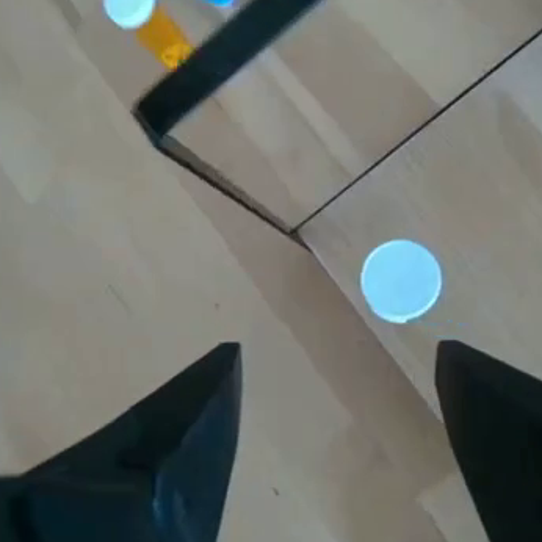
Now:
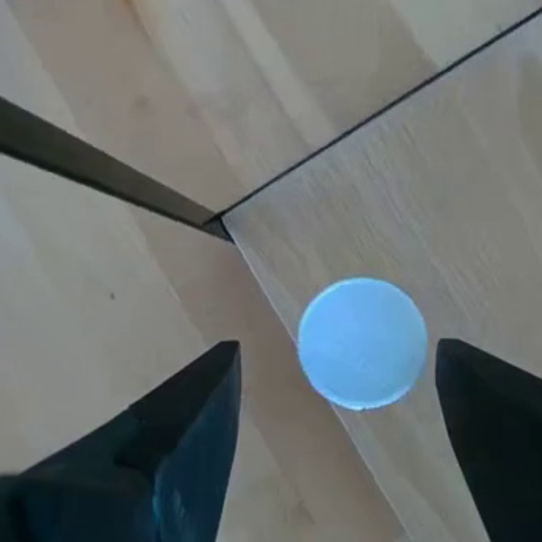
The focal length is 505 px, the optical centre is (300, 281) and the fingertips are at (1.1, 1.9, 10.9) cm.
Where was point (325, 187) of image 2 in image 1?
[367, 202]
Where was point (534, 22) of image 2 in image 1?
[505, 66]
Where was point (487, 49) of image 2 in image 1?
[474, 89]
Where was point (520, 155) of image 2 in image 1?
[506, 162]
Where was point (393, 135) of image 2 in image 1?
[414, 159]
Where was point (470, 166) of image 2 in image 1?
[470, 174]
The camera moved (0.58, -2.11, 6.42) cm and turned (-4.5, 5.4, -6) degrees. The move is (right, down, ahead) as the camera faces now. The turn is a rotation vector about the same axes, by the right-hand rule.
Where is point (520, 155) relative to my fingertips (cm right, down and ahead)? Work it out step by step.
Same point in image 1: (506, 162)
Lens distortion: small
With the camera's turn undone = (506, 162) rotated by (4.5, -5.4, 6) degrees = (469, 144)
Shift in x = 469 - 520 = -51 px
Pixels from centre = 469 - 300 = 169 px
Depth = (focal length * move right - pixels from centre * move ahead) / shift = (505 * 0.58 - 169 * 6.42) / (-51) = (292.9 - 1084.98) / (-51) = -792.08 / (-51) = 15.5 cm
Right of the camera = (x - centre x) * depth / focal length = (520 - 300) * 15.5 / 505 = 6.8 cm
Down from the camera = (y - centre y) * depth / focal length = (155 - 281) * 15.5 / 505 = -3.9 cm
From the fingertips = (right, down, depth) - fingertips = (6.8, -3.9, 15.5) - (1.1, 1.9, 10.9) = (5.7, -5.8, 4.6) cm
Between the fingers? no
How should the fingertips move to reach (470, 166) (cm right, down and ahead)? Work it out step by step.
Same point in image 1: (470, 174)
Lens distortion: small
With the camera's turn undone = (470, 174) rotated by (4.5, -5.4, 6) degrees = (433, 151)
Shift in x = 433 - 470 = -37 px
Pixels from centre = 433 - 300 = 133 px
Depth = (focal length * move right - pixels from centre * move ahead) / shift = (505 * 0.58 - 133 * 6.42) / (-37) = (292.9 - 853.86) / (-37) = -560.96 / (-37) = 15.2 cm
Right of the camera = (x - centre x) * depth / focal length = (470 - 300) * 15.2 / 505 = 5.1 cm
Down from the camera = (y - centre y) * depth / focal length = (166 - 281) * 15.2 / 505 = -3.5 cm
From the fingertips = (right, down, depth) - fingertips = (5.1, -3.5, 15.2) - (1.1, 1.9, 10.9) = (4.0, -5.4, 4.3) cm
Between the fingers? no
